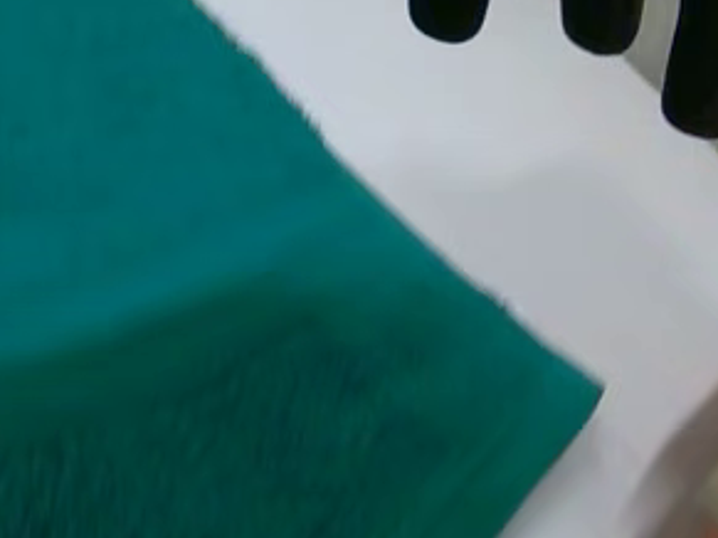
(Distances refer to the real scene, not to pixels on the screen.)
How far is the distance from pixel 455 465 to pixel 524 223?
0.504 ft

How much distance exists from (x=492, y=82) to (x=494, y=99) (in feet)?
0.055

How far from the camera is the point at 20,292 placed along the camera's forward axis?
0.203m

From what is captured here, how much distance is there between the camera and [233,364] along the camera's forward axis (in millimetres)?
221

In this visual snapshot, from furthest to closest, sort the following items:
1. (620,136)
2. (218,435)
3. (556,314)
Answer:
1. (620,136)
2. (556,314)
3. (218,435)

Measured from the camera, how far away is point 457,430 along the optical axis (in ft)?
0.809

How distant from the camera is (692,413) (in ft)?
1.117

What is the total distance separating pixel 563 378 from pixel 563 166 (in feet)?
0.543

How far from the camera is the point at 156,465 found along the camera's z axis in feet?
0.633

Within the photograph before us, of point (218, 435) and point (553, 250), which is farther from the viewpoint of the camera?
point (553, 250)

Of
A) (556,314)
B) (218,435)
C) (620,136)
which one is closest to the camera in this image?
(218,435)

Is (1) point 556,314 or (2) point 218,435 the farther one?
(1) point 556,314

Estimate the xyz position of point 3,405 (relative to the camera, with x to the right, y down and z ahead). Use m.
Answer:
(-0.066, 0.026, 0.184)

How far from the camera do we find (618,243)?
1.353ft

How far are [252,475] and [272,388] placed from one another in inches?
0.98

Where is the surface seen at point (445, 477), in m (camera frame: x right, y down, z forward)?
(0.021, 0.051, 0.232)

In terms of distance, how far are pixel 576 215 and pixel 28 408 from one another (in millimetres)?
270

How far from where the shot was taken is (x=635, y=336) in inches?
14.07

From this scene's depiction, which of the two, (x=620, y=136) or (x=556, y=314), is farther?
(x=620, y=136)

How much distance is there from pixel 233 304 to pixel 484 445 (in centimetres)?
7.5

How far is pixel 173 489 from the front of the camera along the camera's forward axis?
0.628 ft

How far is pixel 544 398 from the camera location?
27.8cm

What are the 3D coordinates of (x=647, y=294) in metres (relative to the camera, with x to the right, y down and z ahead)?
(0.118, 0.011, 0.392)
